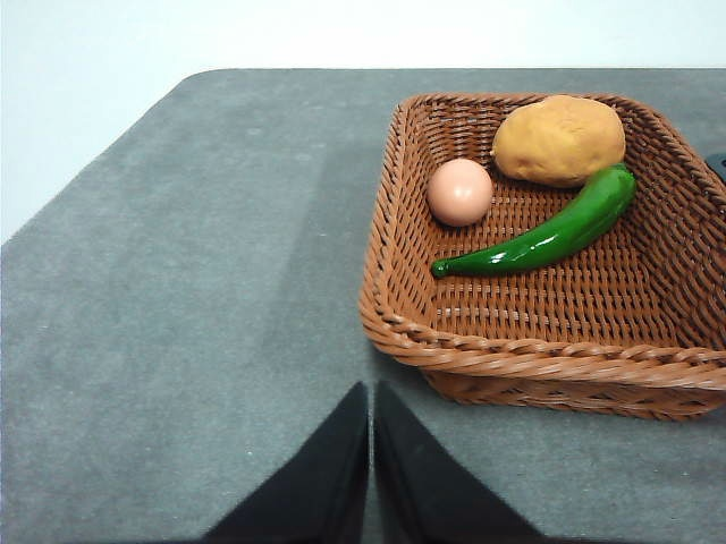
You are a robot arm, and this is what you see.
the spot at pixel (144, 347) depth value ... 28 cm
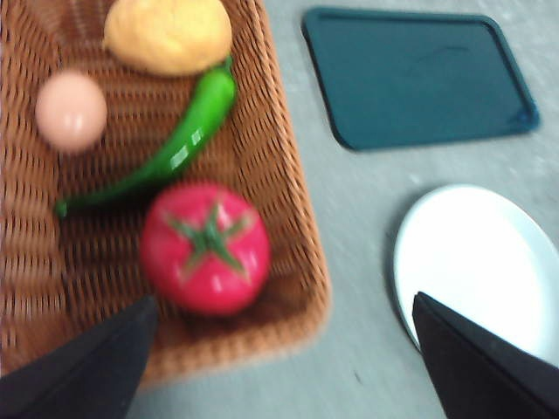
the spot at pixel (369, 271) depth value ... 34 cm
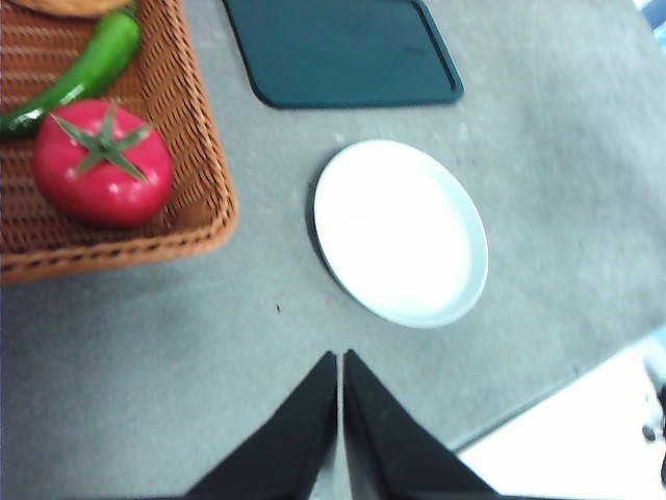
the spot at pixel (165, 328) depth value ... 33 cm
